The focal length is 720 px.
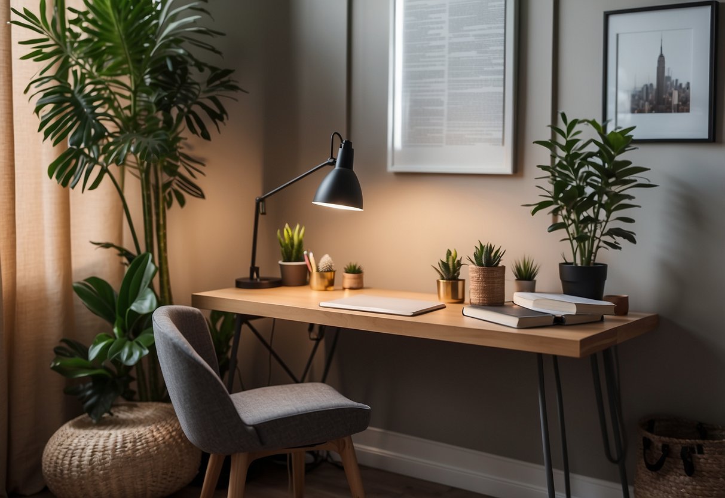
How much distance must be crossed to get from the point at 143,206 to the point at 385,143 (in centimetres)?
98

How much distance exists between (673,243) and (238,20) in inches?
79.1

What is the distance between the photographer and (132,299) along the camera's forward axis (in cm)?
263

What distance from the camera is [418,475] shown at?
2.78 metres

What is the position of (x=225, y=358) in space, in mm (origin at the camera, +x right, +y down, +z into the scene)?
(-556, 445, 2922)

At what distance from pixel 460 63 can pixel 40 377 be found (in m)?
1.98

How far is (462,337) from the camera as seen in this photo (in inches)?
78.7

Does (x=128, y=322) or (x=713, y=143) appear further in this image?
(x=128, y=322)

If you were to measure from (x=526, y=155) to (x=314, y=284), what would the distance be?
0.91 metres

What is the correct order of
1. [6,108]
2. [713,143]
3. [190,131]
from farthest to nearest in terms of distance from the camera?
[190,131]
[6,108]
[713,143]

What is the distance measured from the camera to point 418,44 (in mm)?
2691

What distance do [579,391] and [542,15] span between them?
1286mm

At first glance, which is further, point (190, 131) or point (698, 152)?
point (190, 131)

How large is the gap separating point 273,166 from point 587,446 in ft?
5.49

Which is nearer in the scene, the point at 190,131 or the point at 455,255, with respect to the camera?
the point at 455,255

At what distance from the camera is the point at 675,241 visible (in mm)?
2275

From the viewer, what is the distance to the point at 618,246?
2188 millimetres

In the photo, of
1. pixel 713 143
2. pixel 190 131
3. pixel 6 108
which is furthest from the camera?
pixel 190 131

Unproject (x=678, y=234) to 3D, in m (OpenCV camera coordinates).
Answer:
(1.00, -0.04, 2.27)

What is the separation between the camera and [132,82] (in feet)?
9.02

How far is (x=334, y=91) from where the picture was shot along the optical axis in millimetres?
2912

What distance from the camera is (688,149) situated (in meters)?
2.23

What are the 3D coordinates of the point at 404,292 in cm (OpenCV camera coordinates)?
(16, 16, 267)
